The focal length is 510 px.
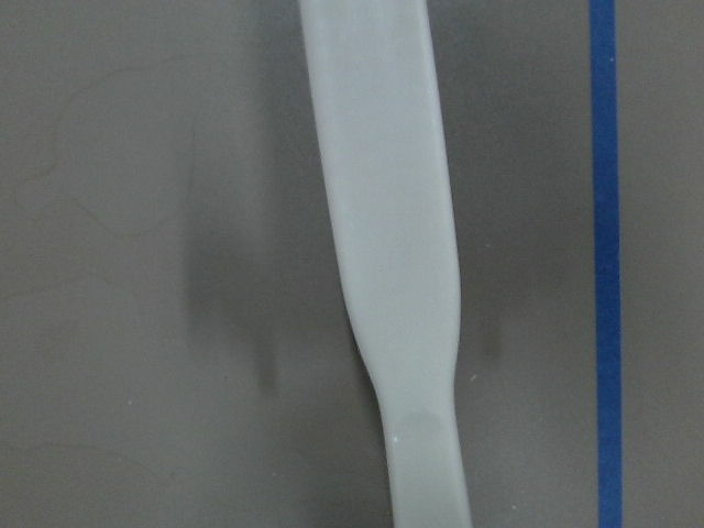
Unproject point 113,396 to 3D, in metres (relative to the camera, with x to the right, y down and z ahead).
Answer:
(-0.106, 0.059, 0.224)

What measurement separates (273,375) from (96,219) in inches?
3.99

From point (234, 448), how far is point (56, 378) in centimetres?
8.5

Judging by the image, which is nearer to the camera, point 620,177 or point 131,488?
point 620,177

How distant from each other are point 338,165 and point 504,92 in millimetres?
93

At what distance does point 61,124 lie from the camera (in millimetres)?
215

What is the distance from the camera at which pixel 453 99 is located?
0.676 feet

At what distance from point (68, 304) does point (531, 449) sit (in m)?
0.209

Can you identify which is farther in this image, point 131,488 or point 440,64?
point 131,488

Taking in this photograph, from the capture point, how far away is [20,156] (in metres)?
0.217

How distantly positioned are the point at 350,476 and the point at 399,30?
0.177 meters

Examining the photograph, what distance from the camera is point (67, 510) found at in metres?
0.230

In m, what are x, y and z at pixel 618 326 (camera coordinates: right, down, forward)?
(0.110, 0.026, 0.210)

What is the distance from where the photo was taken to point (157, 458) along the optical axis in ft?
0.740

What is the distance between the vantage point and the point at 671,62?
20.1cm

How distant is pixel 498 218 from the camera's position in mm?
209

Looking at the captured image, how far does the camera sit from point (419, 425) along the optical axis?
0.171 metres

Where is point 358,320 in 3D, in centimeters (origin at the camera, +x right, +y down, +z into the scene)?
(0.2, 1.9, 16.7)

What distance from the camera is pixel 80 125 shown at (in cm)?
21.5

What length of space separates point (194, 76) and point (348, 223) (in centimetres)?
10.8
